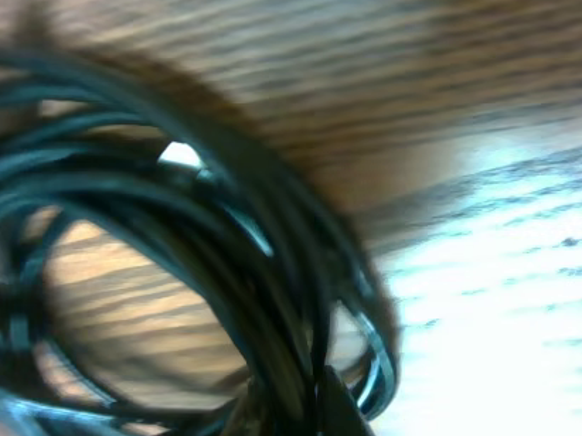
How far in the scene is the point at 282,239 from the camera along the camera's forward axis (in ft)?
0.304

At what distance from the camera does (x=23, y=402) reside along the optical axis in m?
0.144

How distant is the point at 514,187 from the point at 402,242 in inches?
0.96

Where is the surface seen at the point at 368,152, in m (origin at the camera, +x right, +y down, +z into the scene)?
(0.015, -0.012, 0.086)

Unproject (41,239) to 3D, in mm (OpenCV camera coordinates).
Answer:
(-62, 6, 117)

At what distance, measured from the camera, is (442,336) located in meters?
0.108

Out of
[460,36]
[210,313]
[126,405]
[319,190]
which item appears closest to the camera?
[460,36]

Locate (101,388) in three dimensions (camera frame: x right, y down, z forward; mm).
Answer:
(-61, 55, 151)

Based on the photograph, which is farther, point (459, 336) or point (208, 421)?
point (208, 421)

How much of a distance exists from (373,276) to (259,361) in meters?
0.032

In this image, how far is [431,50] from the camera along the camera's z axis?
72 mm

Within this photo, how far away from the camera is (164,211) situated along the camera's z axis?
0.098 meters

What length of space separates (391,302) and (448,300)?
1.3 cm

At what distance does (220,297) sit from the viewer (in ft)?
0.316

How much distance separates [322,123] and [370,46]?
0.016m

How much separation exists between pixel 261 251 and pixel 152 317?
5.0cm

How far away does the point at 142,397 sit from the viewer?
0.150 meters

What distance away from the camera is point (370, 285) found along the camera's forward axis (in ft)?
0.336

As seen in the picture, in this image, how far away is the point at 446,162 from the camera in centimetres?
8.3

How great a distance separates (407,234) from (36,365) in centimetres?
12.3

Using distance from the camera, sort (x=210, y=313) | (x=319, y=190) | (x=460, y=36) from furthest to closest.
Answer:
(x=210, y=313) > (x=319, y=190) > (x=460, y=36)

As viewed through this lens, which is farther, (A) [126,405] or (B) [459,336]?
(A) [126,405]

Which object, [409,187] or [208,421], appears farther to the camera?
[208,421]
